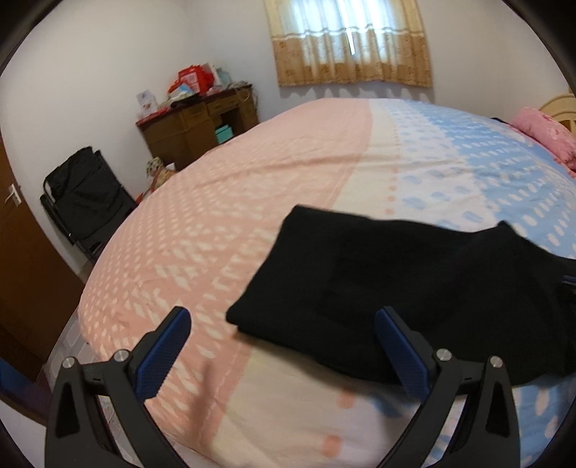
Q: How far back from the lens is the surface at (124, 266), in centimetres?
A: I'd say 22.4 centimetres.
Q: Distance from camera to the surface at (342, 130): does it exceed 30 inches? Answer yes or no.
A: No.
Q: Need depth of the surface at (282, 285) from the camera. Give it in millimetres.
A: Depth: 144 millimetres.
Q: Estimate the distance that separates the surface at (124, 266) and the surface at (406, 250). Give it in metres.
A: I'd say 0.305 metres.
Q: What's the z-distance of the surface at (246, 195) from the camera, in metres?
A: Its depth is about 0.285 metres.
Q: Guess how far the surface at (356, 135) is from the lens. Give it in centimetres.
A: Close to 45.3 centimetres.
